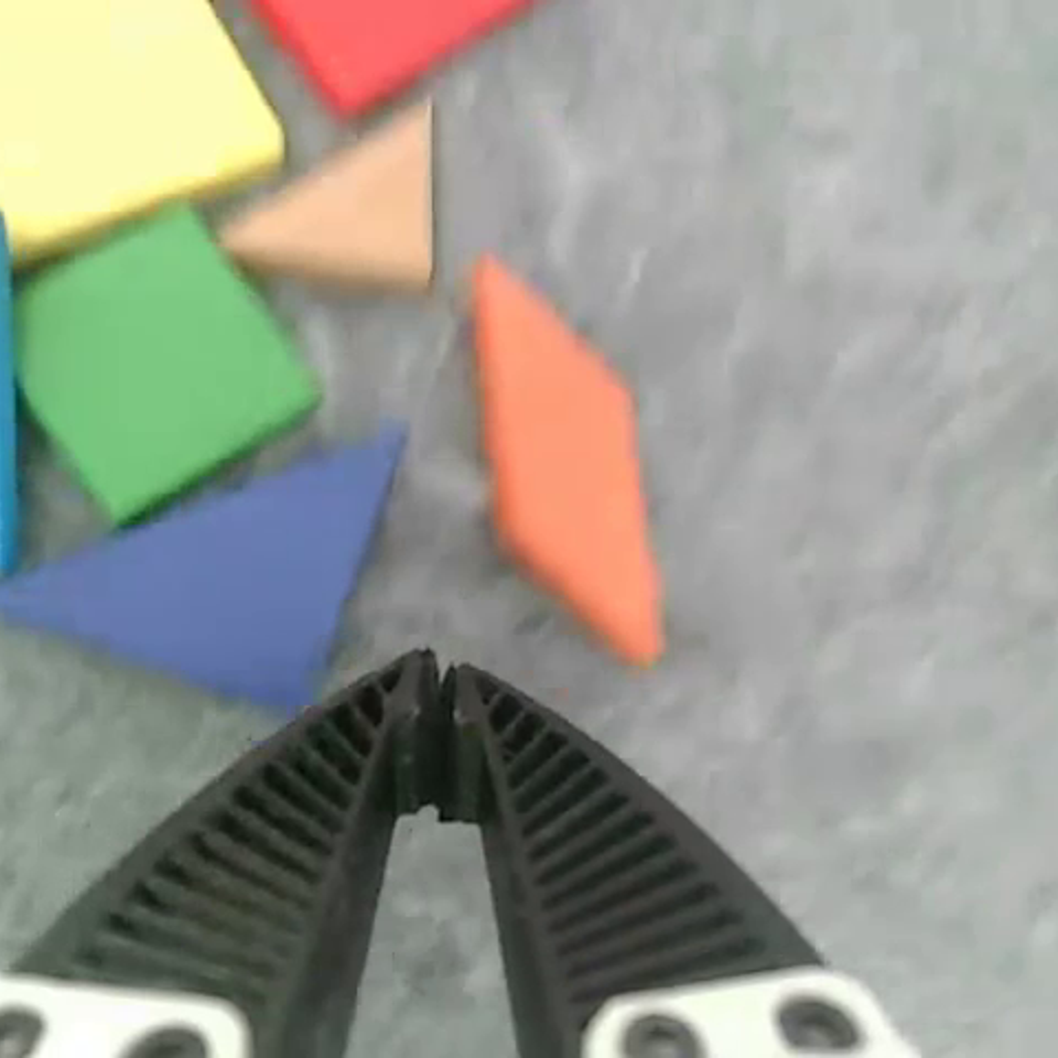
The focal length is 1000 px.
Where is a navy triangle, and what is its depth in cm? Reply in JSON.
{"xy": [214, 578], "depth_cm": 14.5}
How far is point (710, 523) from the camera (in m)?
0.191
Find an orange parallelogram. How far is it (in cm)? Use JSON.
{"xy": [565, 452], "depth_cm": 17.3}
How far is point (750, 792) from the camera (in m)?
0.185
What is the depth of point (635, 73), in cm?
20.1
